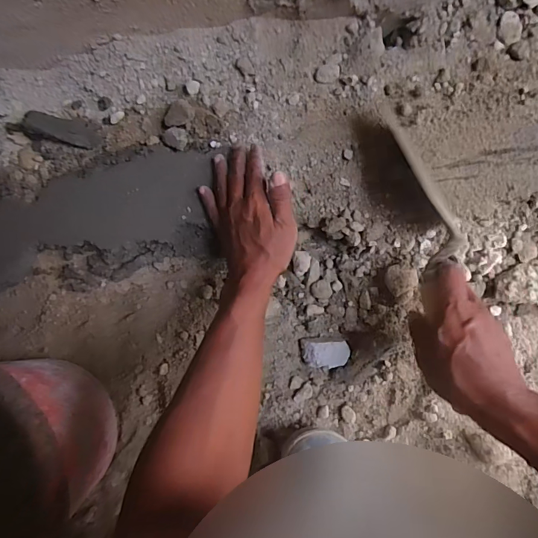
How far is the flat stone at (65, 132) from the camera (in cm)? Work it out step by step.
Edge pixels: (21, 120), (100, 138)
Real span ≈ 10.4 cm
Apparent span = √((100 - 21)² + (138 - 120)²) = 81 px
Focal length ≈ 410 px
Distance = focal length × real span / apparent span = 410 × 10.4 / 81 = 52.6 cm
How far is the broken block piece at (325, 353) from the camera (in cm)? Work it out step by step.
Edge pixels: (301, 353), (350, 353)
Real span ≈ 5.9 cm
Apparent span = 350 - 301 = 49 px
Distance = focal length × real span / apparent span = 410 × 5.9 / 49 = 49.4 cm
